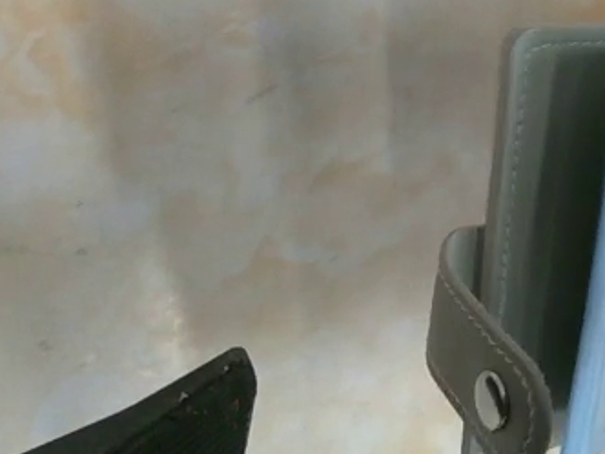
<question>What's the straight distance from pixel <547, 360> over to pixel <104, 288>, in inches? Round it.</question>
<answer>Straight line: 4 inches.</answer>
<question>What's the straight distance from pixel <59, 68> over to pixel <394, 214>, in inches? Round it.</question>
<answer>Straight line: 4 inches.</answer>
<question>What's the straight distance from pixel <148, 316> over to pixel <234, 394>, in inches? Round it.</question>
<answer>Straight line: 3 inches.</answer>
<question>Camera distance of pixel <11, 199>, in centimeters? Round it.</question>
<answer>The camera is 19 centimeters from pixel <11, 199>.</answer>
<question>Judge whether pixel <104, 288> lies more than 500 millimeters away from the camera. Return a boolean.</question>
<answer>False</answer>
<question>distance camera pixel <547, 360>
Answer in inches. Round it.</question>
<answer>Around 6 inches.</answer>
